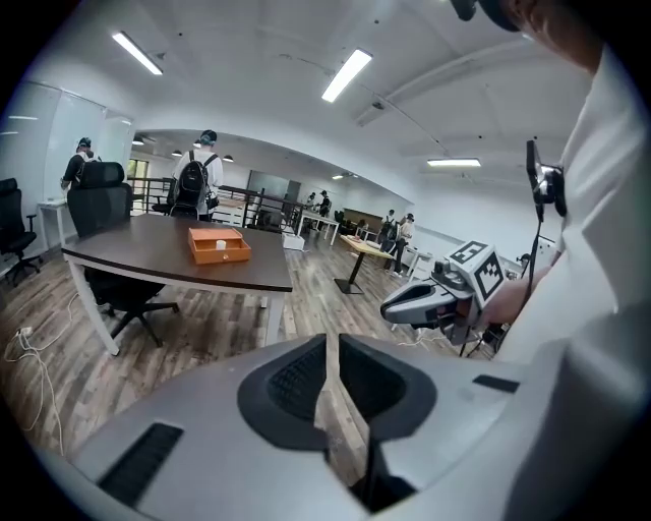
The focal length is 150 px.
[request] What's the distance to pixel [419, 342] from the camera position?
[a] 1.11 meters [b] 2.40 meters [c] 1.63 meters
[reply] [c] 1.63 meters
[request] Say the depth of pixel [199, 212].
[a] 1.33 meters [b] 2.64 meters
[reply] [a] 1.33 meters
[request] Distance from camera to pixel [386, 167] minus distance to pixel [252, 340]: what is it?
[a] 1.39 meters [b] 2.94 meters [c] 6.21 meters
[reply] [b] 2.94 meters
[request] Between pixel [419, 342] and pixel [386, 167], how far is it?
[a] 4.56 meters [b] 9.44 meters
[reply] [a] 4.56 meters
